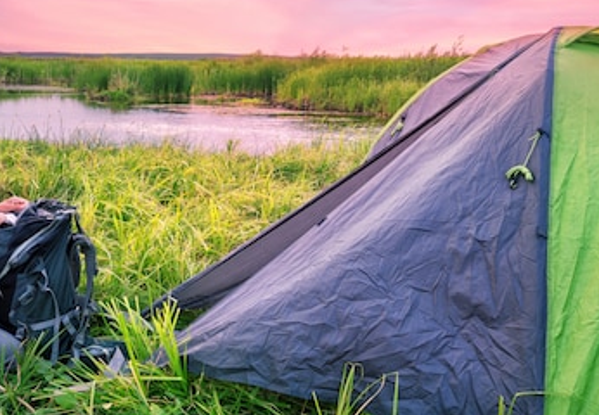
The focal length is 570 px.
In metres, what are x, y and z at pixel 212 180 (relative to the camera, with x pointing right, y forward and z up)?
(-0.83, 5.27, 0.26)

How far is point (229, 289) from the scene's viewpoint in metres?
2.78

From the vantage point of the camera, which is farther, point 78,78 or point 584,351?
point 78,78

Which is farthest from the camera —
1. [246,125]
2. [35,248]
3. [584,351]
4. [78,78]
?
[78,78]

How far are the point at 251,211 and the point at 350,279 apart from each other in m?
2.45

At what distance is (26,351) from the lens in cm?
226

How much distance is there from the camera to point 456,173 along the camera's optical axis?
2.17 meters

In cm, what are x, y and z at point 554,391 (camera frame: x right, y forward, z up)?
(78, 187, -56)

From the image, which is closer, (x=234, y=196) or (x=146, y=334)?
(x=146, y=334)

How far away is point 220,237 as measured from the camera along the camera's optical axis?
3679mm

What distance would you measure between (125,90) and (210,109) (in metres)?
5.00

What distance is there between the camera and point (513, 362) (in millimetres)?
1917

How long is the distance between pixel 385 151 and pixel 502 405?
127 cm

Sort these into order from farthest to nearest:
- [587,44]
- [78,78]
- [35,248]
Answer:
[78,78] > [587,44] > [35,248]

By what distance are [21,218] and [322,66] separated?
46.4 ft

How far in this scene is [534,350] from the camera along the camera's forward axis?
1902 mm

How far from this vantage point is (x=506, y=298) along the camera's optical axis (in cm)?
197

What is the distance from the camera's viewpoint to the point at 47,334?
2364 mm

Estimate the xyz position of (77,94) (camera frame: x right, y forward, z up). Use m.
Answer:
(-7.79, 19.00, 3.97)

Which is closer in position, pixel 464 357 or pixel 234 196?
pixel 464 357

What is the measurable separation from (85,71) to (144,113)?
26.1 ft

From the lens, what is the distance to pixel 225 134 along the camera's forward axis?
9750 millimetres

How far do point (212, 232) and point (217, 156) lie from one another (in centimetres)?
286
